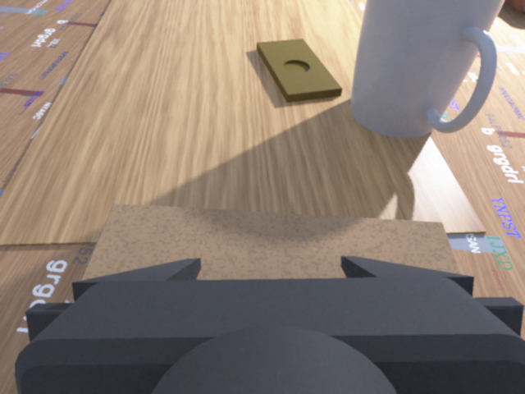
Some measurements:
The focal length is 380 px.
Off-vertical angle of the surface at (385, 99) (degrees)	5
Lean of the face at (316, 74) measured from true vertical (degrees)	90
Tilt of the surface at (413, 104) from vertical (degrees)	5
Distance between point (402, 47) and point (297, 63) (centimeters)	16
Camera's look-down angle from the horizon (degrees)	46
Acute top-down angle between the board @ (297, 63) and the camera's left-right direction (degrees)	74
